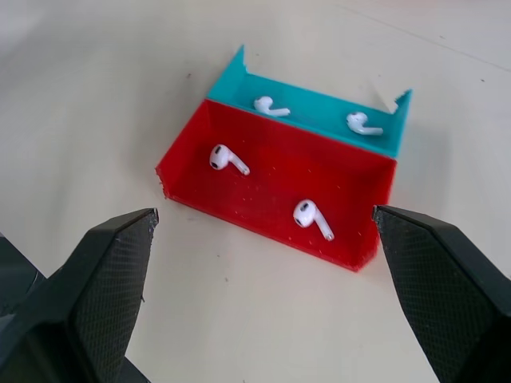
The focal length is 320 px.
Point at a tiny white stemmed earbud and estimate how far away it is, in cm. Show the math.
Position in the image: (357, 119)
Endpoints: (349, 114), (373, 135)
Size in the image = √((373 − 349)² + (135 − 114)²) = 32 px
Actual size ≈ 2.7 cm
Distance = focal length × actual size ÷ size in the image = 320 × 2.7 ÷ 32 = 27.0 cm
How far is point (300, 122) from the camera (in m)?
0.28
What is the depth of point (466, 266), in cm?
6.3
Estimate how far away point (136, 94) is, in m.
0.30
